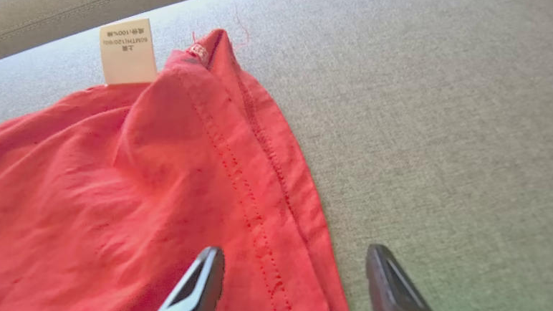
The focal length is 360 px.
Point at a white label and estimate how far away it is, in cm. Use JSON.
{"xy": [126, 54], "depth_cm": 18.4}
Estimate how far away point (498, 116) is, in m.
0.146
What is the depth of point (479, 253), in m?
0.114
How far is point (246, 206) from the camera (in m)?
0.132
